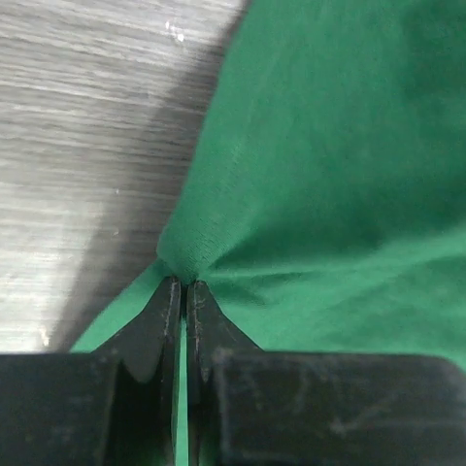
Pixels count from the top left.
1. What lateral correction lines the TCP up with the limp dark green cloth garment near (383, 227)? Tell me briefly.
I'd say 9.3 centimeters to the right.
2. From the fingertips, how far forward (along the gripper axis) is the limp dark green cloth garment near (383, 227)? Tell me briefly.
4.3 centimeters.
